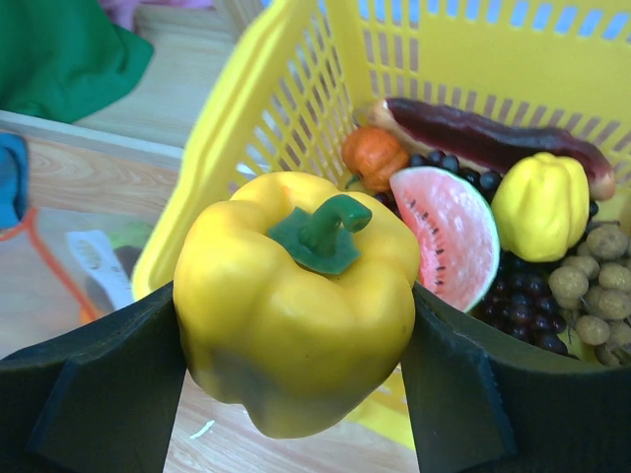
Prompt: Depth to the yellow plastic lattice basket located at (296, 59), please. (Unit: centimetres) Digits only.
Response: 30.9

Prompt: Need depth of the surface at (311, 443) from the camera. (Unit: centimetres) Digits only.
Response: 41.3

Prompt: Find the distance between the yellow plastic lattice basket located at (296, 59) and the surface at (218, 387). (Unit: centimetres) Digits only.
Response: 26.7

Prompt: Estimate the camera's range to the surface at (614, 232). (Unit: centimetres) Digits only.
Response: 32.1

